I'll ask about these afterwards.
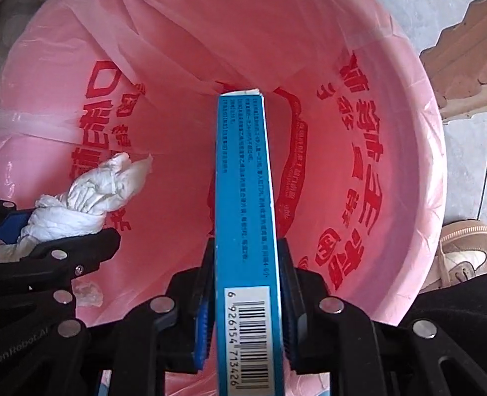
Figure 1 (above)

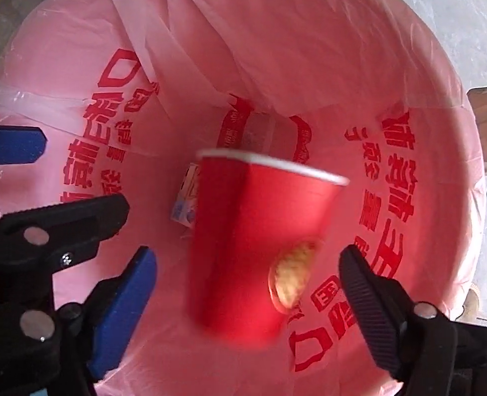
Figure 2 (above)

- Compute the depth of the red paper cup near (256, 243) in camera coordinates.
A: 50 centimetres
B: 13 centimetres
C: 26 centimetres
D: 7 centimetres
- B
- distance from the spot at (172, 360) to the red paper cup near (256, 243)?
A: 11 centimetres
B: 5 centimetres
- A
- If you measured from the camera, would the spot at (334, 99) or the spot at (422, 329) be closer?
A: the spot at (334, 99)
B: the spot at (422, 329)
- B
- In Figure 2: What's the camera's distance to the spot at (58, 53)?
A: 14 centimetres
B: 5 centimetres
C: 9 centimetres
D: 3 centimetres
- A
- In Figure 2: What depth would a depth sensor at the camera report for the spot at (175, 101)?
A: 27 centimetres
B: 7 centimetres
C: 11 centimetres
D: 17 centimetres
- A
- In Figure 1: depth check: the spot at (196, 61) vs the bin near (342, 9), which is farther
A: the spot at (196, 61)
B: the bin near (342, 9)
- A
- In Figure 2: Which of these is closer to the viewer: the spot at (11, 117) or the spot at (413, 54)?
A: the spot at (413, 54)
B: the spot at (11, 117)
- A
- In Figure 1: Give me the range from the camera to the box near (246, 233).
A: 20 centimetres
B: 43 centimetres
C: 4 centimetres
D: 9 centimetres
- D
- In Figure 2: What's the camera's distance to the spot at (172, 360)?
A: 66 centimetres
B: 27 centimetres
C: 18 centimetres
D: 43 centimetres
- C
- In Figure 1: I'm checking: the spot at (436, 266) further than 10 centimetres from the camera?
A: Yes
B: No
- A
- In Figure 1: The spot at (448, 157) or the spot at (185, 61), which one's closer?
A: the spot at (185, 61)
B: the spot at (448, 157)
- A
